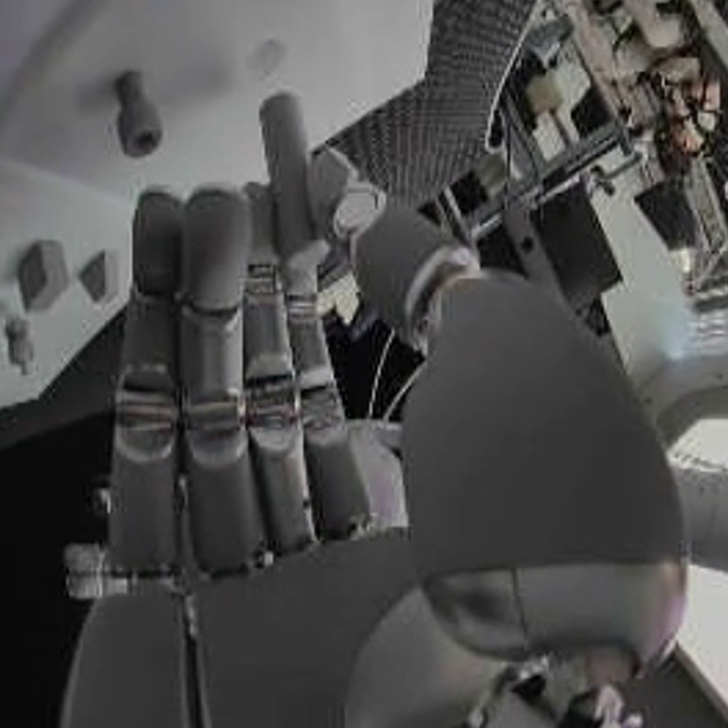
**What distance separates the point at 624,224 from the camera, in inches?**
114.7 inches

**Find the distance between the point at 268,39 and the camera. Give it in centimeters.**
11.3 centimeters

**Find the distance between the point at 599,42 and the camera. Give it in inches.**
68.9 inches

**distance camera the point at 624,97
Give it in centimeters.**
202.4 centimeters

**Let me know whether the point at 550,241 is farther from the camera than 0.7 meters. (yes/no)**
yes

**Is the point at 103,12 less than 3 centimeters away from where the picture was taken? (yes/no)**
no

